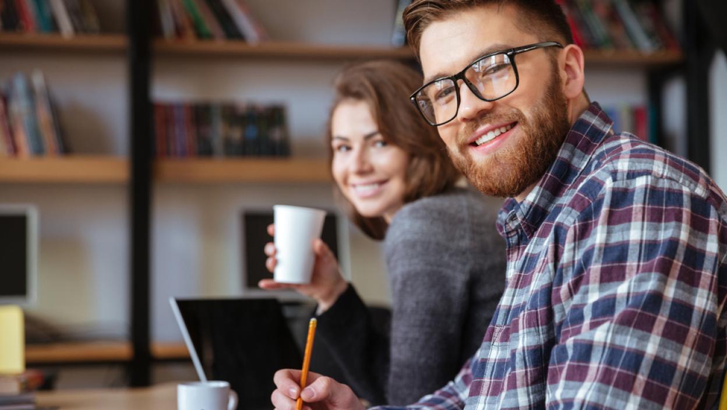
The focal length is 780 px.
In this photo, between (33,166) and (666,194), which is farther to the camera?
(33,166)

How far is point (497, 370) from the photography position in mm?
906

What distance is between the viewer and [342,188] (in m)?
1.90

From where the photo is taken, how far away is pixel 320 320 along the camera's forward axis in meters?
1.66

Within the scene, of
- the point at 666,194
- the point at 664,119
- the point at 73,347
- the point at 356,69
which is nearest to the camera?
the point at 666,194

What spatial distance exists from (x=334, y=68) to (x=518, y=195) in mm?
2483

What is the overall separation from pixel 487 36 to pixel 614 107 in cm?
257

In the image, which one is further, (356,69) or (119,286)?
(119,286)

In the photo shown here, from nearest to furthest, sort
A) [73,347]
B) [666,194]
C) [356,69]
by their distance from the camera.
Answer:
1. [666,194]
2. [356,69]
3. [73,347]

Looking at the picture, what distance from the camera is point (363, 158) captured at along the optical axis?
5.90ft

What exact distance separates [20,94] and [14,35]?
9.4 inches

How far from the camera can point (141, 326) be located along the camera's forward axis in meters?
2.99

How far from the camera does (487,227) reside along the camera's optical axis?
4.95 feet

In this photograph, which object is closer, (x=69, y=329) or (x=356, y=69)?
(x=356, y=69)

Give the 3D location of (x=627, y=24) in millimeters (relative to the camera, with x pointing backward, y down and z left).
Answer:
(-3369, -782, -1146)

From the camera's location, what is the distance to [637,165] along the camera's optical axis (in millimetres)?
786

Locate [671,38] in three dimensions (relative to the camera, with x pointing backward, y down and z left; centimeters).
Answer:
(-338, -73, -134)

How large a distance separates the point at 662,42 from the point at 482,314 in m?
2.37

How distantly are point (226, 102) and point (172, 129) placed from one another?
318 millimetres

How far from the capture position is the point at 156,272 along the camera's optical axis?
3.30 meters

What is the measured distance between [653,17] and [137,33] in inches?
85.8

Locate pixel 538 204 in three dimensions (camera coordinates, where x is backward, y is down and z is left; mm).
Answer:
(-952, 0, -214)

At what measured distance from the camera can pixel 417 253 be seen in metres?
1.46
